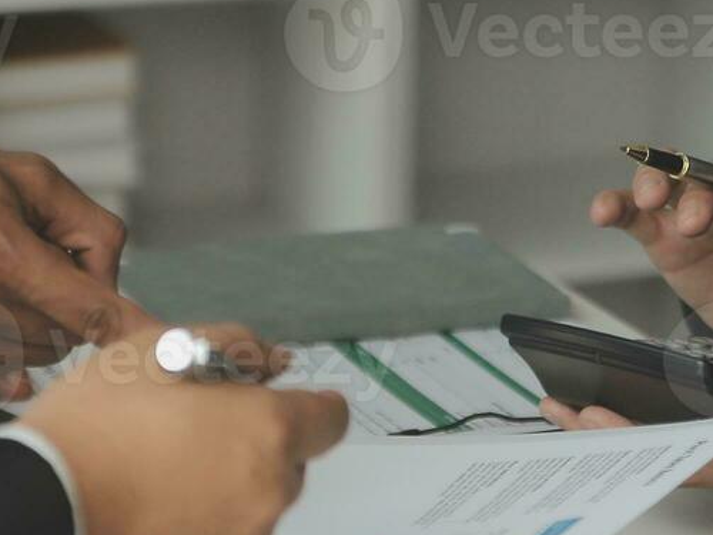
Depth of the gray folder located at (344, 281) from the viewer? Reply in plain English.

From the viewpoint of this photo, the gray folder located at (344, 281) is 1.93 m away.

